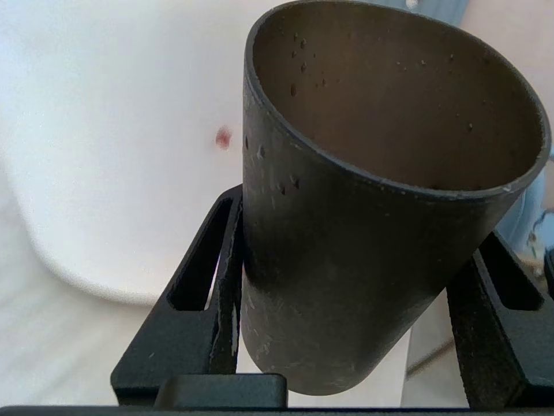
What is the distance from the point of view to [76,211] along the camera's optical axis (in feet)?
0.871

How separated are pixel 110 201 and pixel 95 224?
3.3 cm

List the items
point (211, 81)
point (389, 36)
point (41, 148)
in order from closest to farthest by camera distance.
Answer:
point (389, 36) → point (211, 81) → point (41, 148)

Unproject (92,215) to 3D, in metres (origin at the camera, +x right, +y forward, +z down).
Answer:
(-0.122, 0.259, 0.005)

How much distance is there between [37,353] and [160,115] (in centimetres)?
16.9

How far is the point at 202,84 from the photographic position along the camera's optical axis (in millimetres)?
189

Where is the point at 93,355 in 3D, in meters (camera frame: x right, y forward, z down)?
(-0.115, 0.244, 0.093)

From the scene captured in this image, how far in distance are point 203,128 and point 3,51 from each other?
12.4 centimetres

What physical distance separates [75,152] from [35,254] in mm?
117

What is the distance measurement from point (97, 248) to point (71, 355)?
0.074 meters

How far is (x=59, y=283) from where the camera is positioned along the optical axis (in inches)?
11.11

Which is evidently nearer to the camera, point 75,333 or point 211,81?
point 211,81

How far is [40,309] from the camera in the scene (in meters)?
0.264

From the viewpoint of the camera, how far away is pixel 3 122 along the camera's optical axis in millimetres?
261

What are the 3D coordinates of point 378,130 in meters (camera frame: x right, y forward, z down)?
(0.033, 0.119, -0.025)

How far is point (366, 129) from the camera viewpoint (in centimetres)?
12.0

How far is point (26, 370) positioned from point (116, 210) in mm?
107

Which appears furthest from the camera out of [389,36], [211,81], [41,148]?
[41,148]

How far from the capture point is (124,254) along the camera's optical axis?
266 millimetres

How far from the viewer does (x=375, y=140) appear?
0.121m

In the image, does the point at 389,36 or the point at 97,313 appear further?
the point at 97,313

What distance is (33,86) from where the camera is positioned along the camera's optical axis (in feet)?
0.718

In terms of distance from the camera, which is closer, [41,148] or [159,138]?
[159,138]
